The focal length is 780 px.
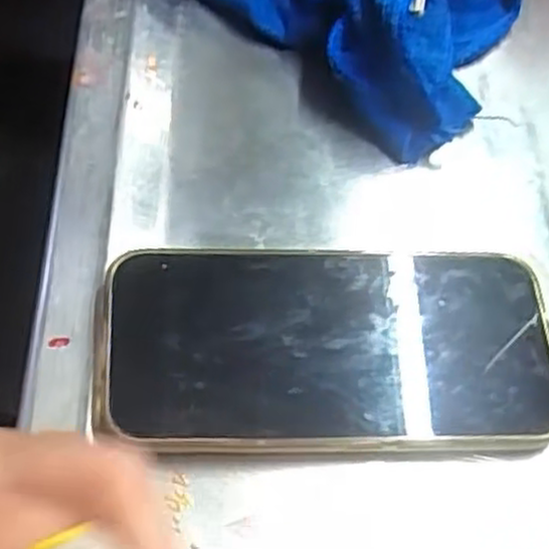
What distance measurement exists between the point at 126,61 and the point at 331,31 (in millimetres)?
89

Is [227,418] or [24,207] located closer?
[227,418]

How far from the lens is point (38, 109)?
1.219 metres

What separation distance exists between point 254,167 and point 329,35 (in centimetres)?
6.3

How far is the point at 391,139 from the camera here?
0.336 m

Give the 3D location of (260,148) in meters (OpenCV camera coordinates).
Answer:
(-0.007, -0.053, 0.340)

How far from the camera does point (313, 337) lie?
27.5 cm

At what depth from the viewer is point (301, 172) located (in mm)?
332

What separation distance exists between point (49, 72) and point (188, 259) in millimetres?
1004

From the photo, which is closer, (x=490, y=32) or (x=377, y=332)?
(x=377, y=332)

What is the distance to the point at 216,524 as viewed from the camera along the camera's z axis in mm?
247

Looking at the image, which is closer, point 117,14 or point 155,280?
point 155,280

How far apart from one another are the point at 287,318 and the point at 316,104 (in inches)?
4.54

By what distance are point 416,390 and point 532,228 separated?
0.095 meters

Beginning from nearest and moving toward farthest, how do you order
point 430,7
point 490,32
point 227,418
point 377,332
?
point 227,418, point 377,332, point 430,7, point 490,32

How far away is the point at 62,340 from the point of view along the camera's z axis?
27.1 cm

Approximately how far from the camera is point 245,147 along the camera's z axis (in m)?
0.340

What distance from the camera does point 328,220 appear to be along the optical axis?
31.7 centimetres

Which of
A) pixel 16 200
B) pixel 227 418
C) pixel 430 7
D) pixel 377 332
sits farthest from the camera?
pixel 16 200

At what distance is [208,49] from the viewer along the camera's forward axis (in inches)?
14.52

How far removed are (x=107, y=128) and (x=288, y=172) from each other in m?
0.078

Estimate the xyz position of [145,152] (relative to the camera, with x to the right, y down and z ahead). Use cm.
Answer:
(-5.5, -5.0, 32.8)

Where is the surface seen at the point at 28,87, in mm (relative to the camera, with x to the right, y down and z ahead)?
(-381, -285, 1207)
